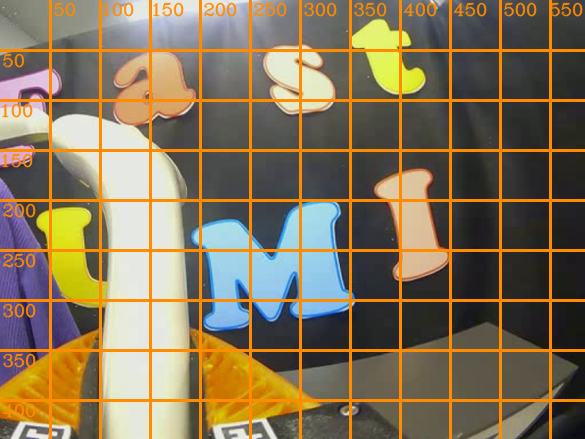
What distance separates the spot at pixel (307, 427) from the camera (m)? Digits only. 0.078
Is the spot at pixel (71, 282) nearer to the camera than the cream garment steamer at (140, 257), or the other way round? cream garment steamer at (140, 257)
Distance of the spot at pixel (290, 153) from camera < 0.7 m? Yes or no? no
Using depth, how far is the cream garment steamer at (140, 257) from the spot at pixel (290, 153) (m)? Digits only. 0.805
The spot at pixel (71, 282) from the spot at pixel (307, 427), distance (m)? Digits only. 0.889
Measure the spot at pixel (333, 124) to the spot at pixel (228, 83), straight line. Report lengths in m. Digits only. 0.303
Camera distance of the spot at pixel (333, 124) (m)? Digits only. 0.915
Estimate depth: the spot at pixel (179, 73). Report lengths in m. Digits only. 0.904
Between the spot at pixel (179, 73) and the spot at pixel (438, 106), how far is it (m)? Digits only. 0.710
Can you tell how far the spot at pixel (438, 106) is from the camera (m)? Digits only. 0.896
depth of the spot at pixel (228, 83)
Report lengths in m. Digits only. 0.919
